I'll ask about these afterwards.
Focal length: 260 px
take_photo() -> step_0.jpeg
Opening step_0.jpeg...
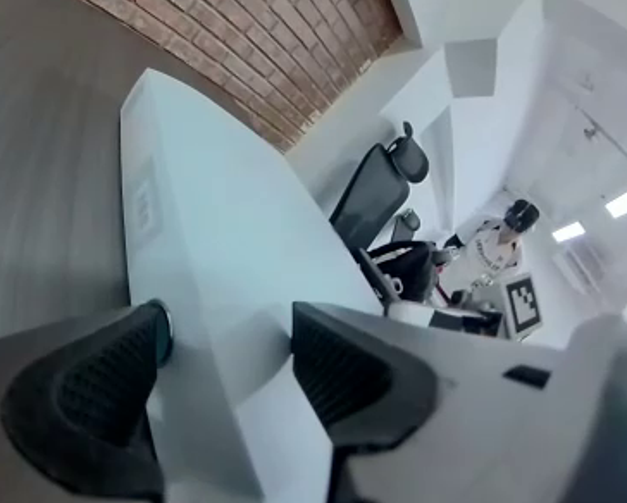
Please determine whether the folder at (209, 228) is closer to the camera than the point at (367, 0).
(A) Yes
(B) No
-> (A) Yes
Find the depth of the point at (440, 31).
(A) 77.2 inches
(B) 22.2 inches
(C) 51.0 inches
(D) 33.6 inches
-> (D) 33.6 inches
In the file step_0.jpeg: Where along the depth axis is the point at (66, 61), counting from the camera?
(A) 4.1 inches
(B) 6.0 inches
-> (B) 6.0 inches
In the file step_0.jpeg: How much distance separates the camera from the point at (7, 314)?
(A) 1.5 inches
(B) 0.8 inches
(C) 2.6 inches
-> (C) 2.6 inches
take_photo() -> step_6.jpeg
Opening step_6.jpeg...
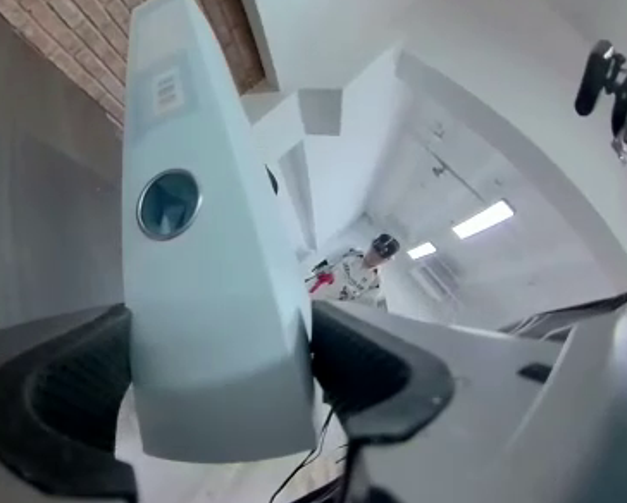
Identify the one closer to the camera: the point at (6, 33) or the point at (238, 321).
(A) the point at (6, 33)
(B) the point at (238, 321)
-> (B) the point at (238, 321)
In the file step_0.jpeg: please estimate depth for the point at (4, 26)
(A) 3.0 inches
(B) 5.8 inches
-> (A) 3.0 inches
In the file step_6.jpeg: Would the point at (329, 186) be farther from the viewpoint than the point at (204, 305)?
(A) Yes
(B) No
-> (A) Yes
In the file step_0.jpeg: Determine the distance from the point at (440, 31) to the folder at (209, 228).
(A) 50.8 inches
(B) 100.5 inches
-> (A) 50.8 inches
